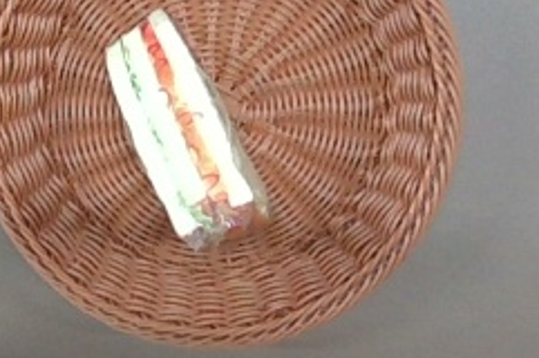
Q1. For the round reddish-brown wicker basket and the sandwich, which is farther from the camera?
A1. The round reddish-brown wicker basket.

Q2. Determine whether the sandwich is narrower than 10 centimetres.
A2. Yep.

